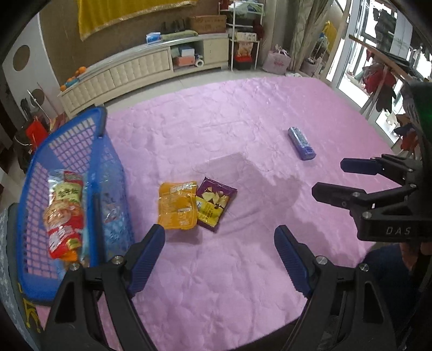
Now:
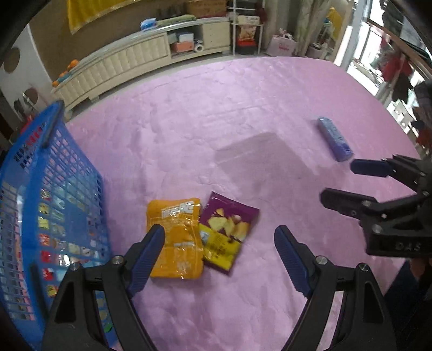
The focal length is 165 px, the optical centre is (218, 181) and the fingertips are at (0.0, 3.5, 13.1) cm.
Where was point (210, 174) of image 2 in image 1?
[204, 166]
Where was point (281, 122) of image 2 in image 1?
[258, 132]
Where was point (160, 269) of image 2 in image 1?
[167, 226]
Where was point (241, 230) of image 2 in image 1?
[223, 200]
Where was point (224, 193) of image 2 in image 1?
[214, 178]
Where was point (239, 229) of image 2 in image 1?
[222, 200]
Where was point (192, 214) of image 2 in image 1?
[191, 190]
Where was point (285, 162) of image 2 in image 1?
[258, 159]
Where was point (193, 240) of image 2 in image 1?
[191, 206]
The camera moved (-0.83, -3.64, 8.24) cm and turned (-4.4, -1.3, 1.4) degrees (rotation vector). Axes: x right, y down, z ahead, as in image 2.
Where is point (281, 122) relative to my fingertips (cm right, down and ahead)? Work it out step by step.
Match in image 1: (258, 132)
Lens distortion: too large to triangulate
Depth by eye ≈ 22.4 cm
Right of the camera ≈ 9.4 cm
Down from the camera ≈ -8.8 cm
From the fingertips = (right, down, depth) - fingertips = (9.4, -8.8, 22.4) - (0.0, 3.5, 13.1) = (9.4, -12.3, 9.3) cm
Is that point where the fingertips would close? no
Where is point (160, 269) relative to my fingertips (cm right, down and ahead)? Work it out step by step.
Match in image 1: (167, 226)
Lens distortion: too large to triangulate
Depth by eye ≈ 13.3 cm
Right of the camera ≈ -5.5 cm
Down from the camera ≈ 8.3 cm
From the fingertips = (right, down, depth) - fingertips = (-5.5, 8.3, 13.3) - (0.0, 3.5, 13.1) = (-5.5, 4.8, 0.2) cm
Is that point where the fingertips would close? no
